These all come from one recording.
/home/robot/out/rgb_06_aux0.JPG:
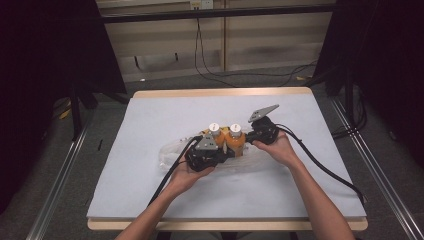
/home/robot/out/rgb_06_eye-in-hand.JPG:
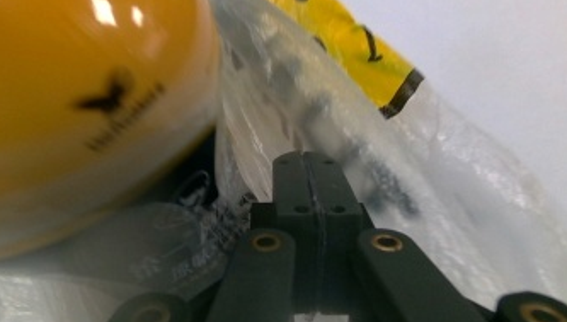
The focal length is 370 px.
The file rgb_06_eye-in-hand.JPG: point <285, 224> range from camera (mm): 78
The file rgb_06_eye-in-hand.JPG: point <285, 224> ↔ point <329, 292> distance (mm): 17
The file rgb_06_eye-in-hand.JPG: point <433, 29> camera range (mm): 220
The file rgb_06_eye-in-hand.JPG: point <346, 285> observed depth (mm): 78
